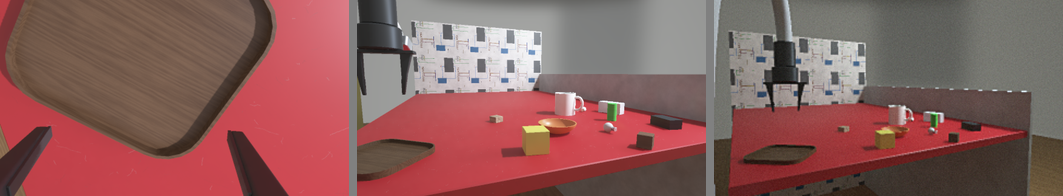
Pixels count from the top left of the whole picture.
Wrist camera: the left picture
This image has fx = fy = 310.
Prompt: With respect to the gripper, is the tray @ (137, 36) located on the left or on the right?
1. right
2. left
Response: 2

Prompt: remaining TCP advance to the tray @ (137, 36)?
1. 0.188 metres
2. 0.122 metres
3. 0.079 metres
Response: 2

